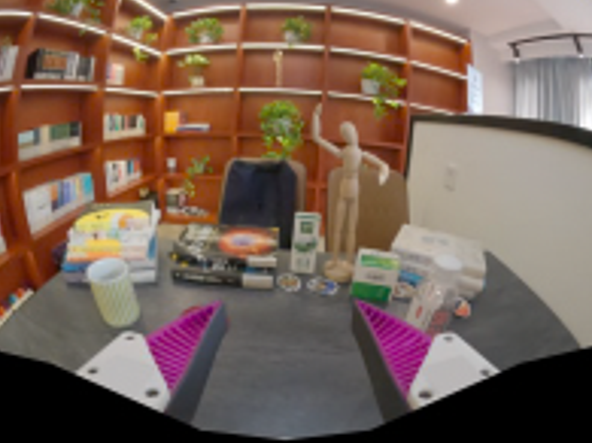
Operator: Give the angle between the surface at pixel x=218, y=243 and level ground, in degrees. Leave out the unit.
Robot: 3
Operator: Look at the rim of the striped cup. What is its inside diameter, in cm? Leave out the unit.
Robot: 7.5
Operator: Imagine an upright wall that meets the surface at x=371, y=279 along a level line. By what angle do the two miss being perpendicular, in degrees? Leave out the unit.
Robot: 87
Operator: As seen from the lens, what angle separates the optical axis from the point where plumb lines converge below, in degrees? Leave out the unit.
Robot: 68
